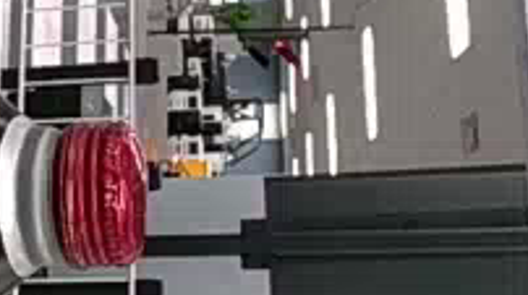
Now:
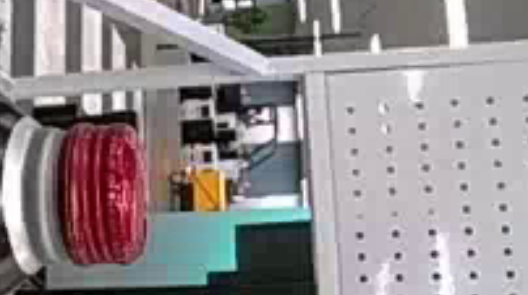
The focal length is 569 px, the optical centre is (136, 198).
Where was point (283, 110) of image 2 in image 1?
[268, 107]
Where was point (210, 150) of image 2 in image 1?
[196, 141]
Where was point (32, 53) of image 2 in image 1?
[29, 21]
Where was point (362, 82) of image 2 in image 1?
out of view
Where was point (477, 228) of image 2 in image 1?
out of view
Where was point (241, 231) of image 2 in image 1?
[270, 183]
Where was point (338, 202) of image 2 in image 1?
out of view
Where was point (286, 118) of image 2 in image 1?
[270, 115]
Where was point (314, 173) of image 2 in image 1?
out of view
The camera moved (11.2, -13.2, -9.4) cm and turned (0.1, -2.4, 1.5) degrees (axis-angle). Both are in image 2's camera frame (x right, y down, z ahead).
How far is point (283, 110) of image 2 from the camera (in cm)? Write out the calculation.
In image 1: (268, 107)
Lens distortion: small
With the camera's turn undone = (268, 107) rotated by (-0.1, 2.4, -1.5) degrees = (291, 103)
Shift in x = 291 − 283 = 8 px, too small to triangulate
Depth by eye ≈ 868.2 cm
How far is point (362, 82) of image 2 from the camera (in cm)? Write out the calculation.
In image 1: out of view, so can't triangulate
Depth by eye ≈ 43.5 cm
